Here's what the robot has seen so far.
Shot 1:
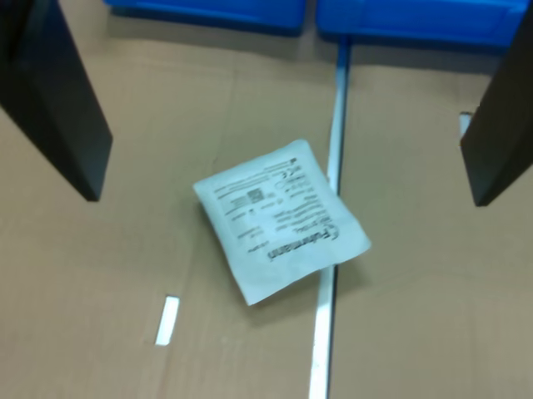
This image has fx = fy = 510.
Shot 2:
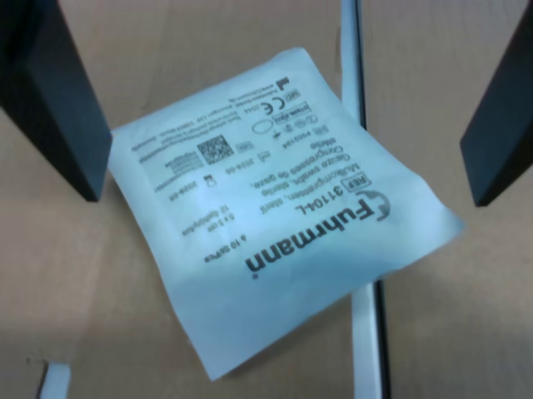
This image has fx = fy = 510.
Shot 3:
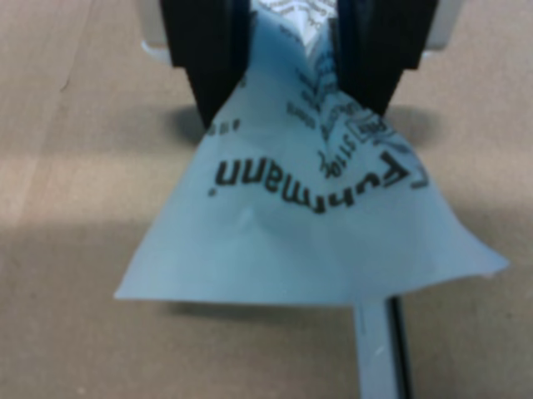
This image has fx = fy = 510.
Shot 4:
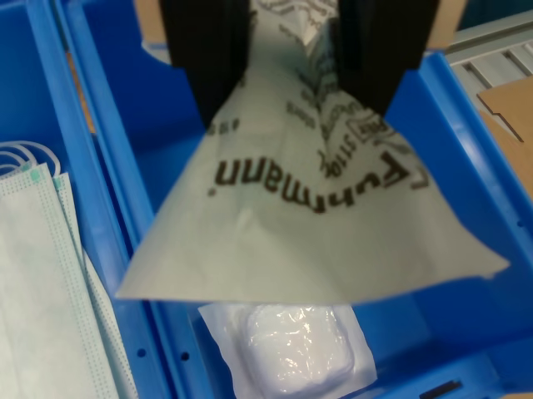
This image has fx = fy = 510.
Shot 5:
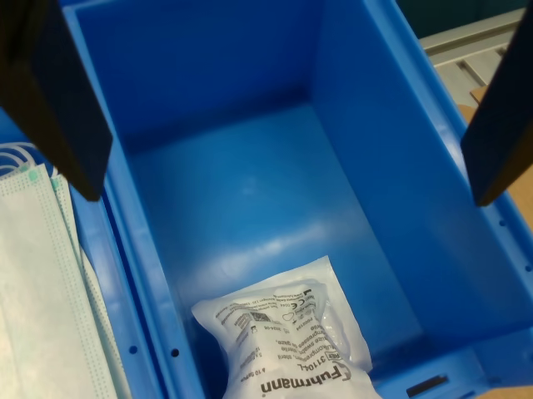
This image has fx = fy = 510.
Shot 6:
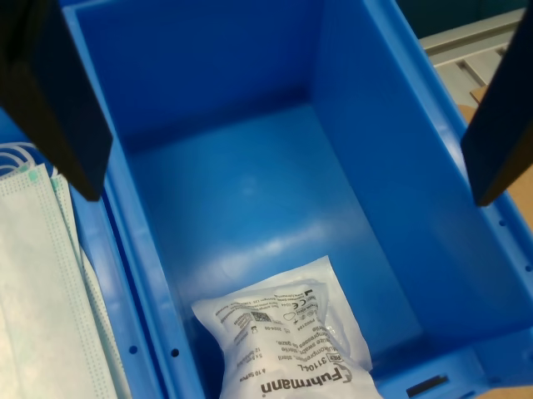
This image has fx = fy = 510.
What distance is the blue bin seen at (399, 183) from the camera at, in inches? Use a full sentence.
Looking through the camera, the blue bin seen at (399, 183) is about 10.9 inches away.
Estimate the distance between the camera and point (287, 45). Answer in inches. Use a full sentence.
The camera's distance to point (287, 45) comes out to 12.6 inches.
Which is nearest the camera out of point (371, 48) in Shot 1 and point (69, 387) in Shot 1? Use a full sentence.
Comparing point (371, 48) in Shot 1 and point (69, 387) in Shot 1, the smaller distance from the camera belongs to point (69, 387) in Shot 1.
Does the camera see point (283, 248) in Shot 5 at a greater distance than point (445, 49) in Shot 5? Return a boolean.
false
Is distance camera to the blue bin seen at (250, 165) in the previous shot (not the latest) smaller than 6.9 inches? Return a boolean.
false
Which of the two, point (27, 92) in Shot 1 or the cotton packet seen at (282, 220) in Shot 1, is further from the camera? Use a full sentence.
Of point (27, 92) in Shot 1 and the cotton packet seen at (282, 220) in Shot 1, the one sitting further away is the cotton packet seen at (282, 220) in Shot 1.
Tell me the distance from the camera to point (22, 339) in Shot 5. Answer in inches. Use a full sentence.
The camera's distance to point (22, 339) in Shot 5 comes out to 10.9 inches.
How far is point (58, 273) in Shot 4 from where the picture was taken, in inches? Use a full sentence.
Measured from the camera, point (58, 273) in Shot 4 is 11.3 inches away.
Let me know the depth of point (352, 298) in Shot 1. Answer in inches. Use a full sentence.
The depth of point (352, 298) in Shot 1 is 11.3 inches.
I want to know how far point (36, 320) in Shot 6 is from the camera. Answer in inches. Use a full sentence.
The distance between the lens and point (36, 320) in Shot 6 is 11.1 inches.
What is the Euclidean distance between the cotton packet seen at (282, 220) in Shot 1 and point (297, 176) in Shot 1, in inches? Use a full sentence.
A string stretched from the cotton packet seen at (282, 220) in Shot 1 to point (297, 176) in Shot 1 would measure 1.2 inches.
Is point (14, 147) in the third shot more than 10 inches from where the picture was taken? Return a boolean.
false
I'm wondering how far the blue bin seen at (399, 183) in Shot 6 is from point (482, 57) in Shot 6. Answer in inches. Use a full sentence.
Taking depth into account, point (482, 57) in Shot 6 and the blue bin seen at (399, 183) in Shot 6 are 8.9 inches apart.
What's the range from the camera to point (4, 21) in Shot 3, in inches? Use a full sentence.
Along the camera's viewing axis, point (4, 21) in Shot 3 is 6.2 inches out.
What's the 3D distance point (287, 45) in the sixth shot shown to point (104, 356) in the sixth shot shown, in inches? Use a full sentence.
Point (287, 45) in the sixth shot shown and point (104, 356) in the sixth shot shown are 8.3 inches apart.
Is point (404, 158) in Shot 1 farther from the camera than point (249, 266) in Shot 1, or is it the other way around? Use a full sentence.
Between point (404, 158) in Shot 1 and point (249, 266) in Shot 1, the more distant from the lens is point (404, 158) in Shot 1.
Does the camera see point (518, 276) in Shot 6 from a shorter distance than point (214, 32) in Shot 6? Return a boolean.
true
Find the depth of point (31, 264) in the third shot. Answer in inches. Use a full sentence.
Along the camera's viewing axis, point (31, 264) in the third shot is 4.5 inches out.
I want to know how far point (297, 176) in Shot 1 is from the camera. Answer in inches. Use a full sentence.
Point (297, 176) in Shot 1 lies at roughly 11.7 inches from the camera.
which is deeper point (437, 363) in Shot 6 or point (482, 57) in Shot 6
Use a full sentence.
Between point (437, 363) in Shot 6 and point (482, 57) in Shot 6, the more distant from the lens is point (482, 57) in Shot 6.
